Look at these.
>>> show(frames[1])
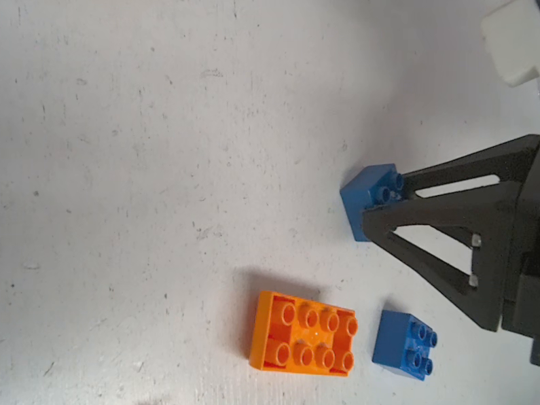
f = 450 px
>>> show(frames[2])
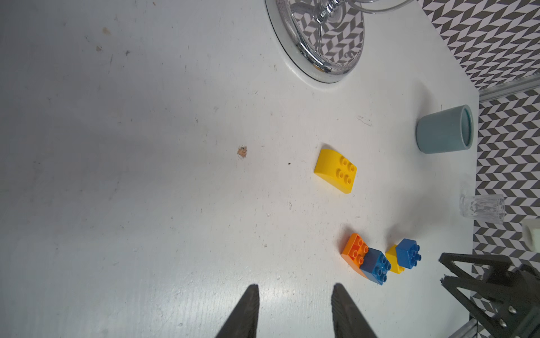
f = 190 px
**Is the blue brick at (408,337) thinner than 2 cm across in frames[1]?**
no

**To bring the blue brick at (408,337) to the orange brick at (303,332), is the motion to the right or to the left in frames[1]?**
left

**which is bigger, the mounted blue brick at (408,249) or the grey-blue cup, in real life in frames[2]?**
the grey-blue cup

